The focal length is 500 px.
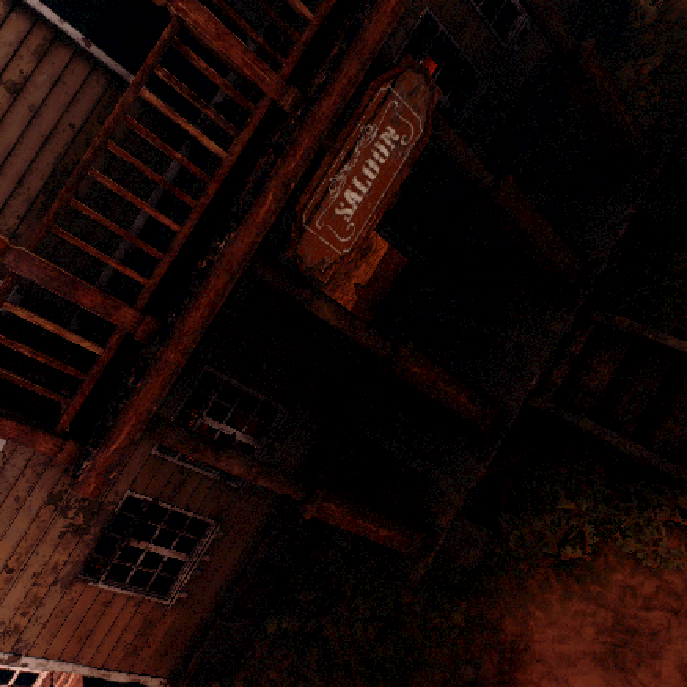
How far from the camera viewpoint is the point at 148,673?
7.59 meters

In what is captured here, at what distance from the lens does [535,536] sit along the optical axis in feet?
19.4

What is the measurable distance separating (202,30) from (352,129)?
1180 millimetres

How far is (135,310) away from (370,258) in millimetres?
6901

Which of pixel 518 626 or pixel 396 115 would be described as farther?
pixel 518 626

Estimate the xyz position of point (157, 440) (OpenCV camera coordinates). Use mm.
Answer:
(-1539, 806, 4101)

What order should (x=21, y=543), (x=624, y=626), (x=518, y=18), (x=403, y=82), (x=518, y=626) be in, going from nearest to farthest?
1. (x=403, y=82)
2. (x=624, y=626)
3. (x=518, y=626)
4. (x=21, y=543)
5. (x=518, y=18)

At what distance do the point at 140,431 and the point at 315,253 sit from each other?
1791 mm

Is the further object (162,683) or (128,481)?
(162,683)

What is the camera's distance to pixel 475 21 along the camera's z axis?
7741mm

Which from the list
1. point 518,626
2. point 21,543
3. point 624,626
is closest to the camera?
point 624,626

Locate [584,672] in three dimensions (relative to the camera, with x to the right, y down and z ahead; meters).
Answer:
(2.32, 3.18, 4.93)

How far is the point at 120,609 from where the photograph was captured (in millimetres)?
7127

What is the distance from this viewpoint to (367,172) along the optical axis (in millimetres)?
3848

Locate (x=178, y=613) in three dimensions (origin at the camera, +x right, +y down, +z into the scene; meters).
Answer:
(-2.54, 4.14, 7.60)

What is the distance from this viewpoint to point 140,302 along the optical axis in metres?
3.41

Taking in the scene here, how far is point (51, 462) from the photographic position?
6271 mm

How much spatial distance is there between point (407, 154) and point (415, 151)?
0.07 meters

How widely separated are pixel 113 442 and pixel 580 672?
4880mm

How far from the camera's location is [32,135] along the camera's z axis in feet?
17.8

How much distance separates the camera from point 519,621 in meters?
5.57

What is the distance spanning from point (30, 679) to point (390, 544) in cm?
1235

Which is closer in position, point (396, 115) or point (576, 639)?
point (396, 115)
